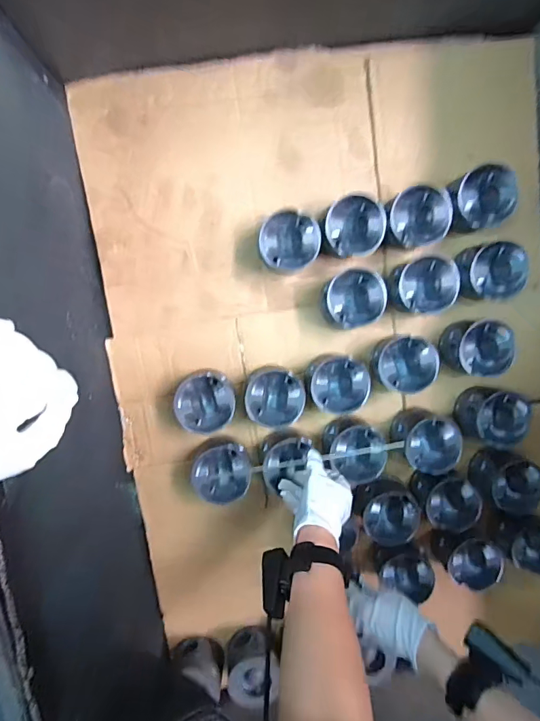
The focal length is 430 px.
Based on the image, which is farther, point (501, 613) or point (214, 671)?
point (501, 613)

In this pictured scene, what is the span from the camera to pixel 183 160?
0.66 meters

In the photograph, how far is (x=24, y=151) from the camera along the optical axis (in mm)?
491

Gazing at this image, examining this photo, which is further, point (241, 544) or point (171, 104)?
point (241, 544)

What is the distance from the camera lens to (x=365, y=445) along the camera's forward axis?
664 mm

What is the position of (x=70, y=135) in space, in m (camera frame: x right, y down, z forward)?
(-0.291, -0.329, 0.635)

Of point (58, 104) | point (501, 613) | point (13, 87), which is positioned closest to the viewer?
point (13, 87)

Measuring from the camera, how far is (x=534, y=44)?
644 mm

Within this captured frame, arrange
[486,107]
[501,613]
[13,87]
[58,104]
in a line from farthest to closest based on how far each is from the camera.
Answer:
[501,613] > [486,107] > [58,104] > [13,87]

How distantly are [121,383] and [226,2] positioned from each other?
1.796 feet

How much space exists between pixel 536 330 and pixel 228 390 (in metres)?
0.53

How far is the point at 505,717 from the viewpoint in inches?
17.85

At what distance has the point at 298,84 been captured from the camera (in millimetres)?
645

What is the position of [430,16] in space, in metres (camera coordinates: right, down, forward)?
(0.232, -0.496, 0.626)

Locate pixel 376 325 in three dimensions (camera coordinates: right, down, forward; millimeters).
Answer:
(178, -58, 723)

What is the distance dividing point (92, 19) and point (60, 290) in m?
0.31

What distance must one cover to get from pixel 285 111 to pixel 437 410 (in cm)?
53.0

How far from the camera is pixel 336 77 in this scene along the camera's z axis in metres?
0.65

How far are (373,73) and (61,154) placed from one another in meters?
0.47

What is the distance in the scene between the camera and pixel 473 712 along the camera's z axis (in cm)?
48.0

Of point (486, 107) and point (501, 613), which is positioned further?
point (501, 613)

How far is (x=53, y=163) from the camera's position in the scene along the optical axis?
1.873 ft

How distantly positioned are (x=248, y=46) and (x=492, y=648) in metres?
0.85
